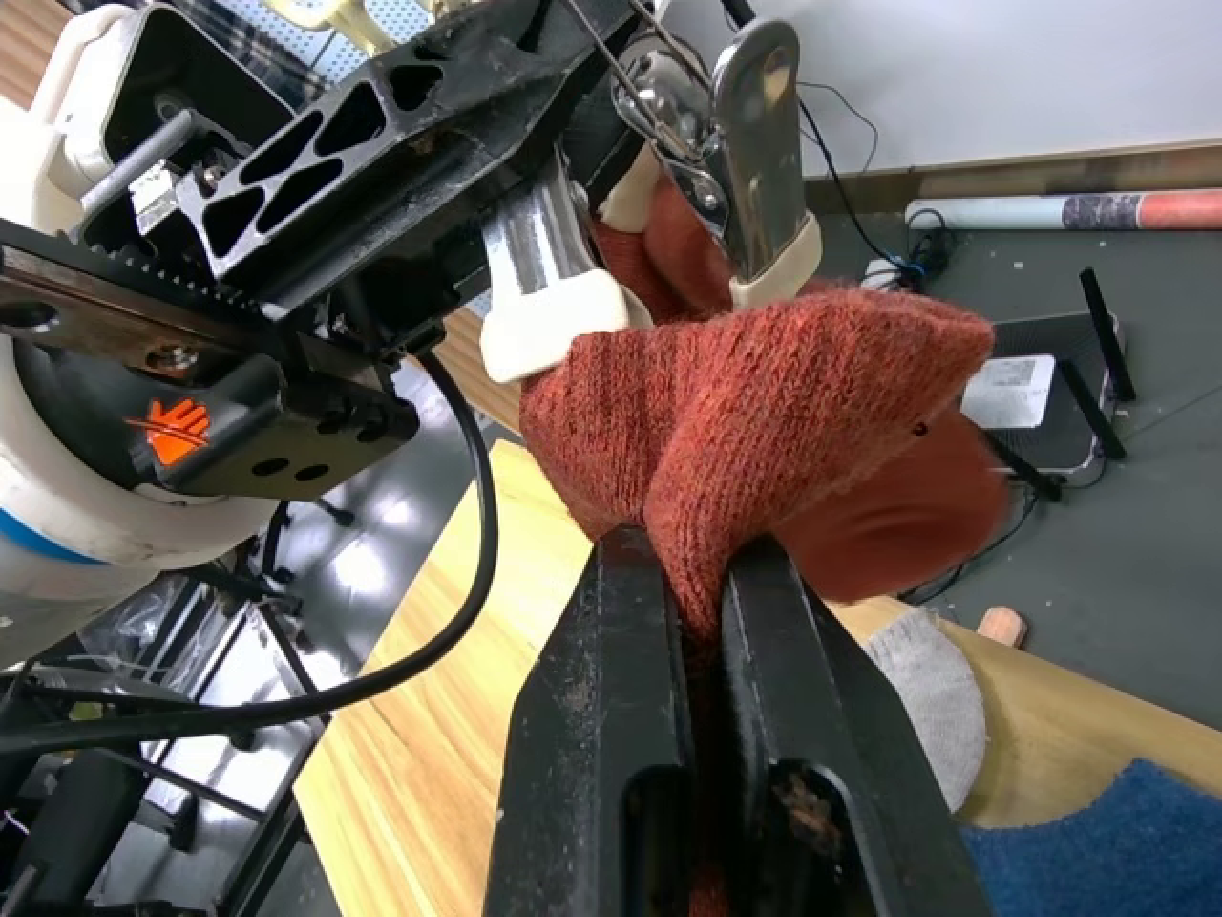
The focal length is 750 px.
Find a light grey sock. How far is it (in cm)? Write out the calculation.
Position in the image: (930, 677)
Edge pixels: (897, 619), (976, 770)
Size in pixels = √((976 − 897)² + (770 − 619)²) = 170 px
Physical size ≈ 5.4 cm
Distance from the camera = focal length × physical size ÷ size in pixels = 750 × 5.4 ÷ 170 = 23.8 cm
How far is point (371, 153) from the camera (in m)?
0.096
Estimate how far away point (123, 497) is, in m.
0.130
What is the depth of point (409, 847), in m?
0.420
